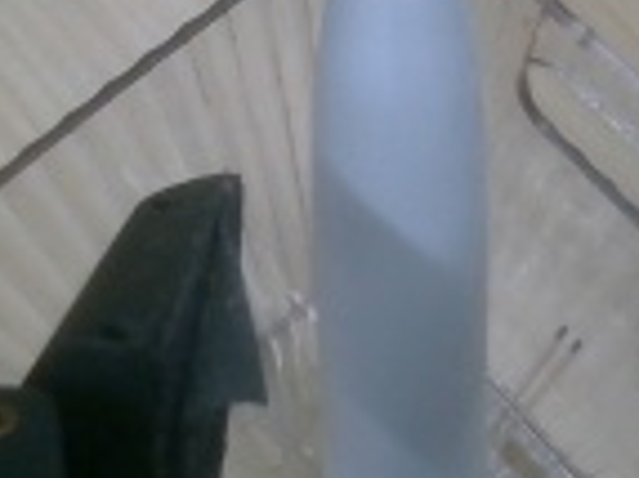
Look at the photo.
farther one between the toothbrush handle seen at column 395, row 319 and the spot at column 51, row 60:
the spot at column 51, row 60
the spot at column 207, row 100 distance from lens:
13.7 cm
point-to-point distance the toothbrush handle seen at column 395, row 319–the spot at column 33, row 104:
15.7 cm
